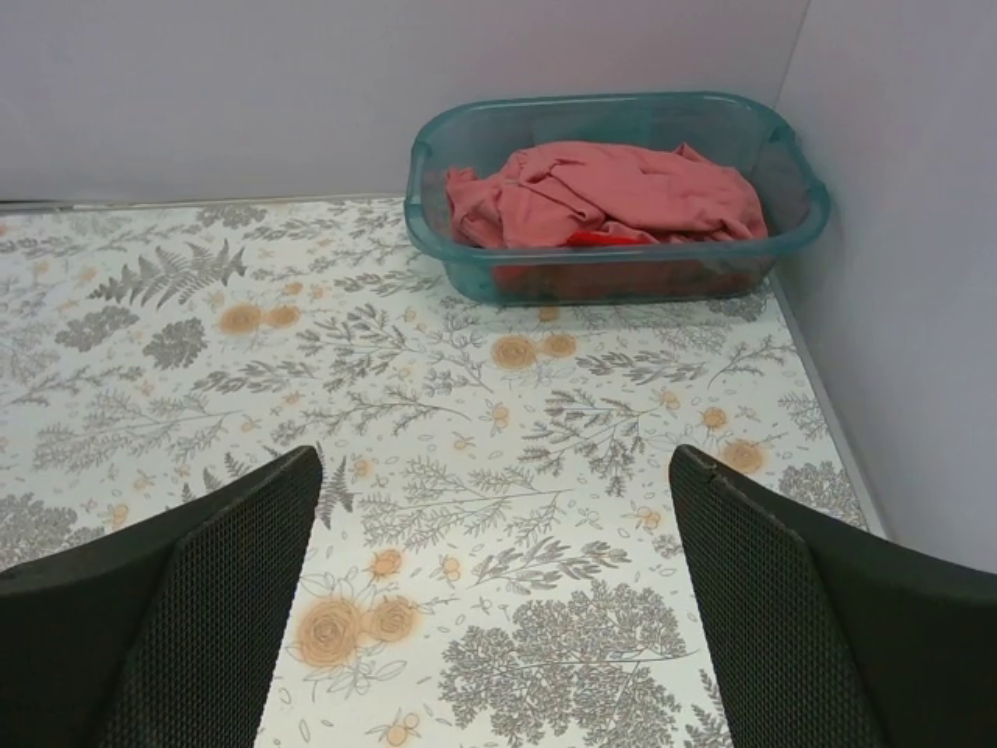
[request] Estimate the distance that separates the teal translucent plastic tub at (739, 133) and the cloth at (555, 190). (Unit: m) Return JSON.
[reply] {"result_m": 0.232}
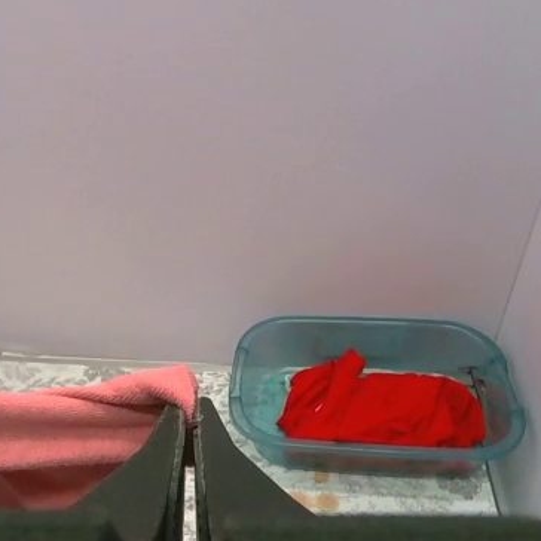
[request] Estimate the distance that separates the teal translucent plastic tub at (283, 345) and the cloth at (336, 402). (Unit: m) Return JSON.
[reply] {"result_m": 0.131}
